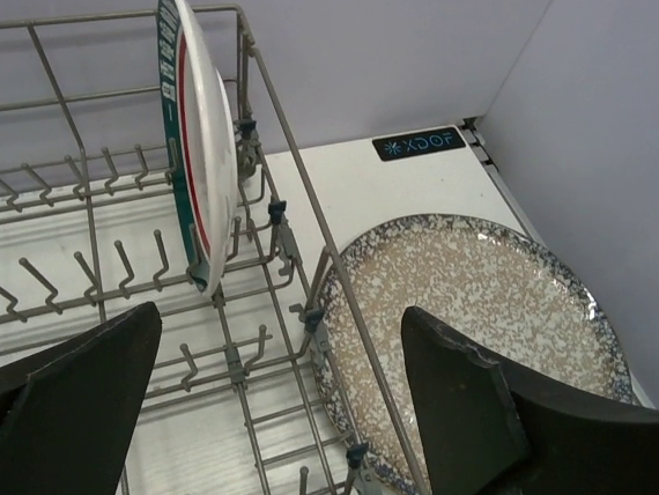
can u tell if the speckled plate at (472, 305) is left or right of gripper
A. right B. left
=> A
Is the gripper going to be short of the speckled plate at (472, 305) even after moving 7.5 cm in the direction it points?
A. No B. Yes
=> B
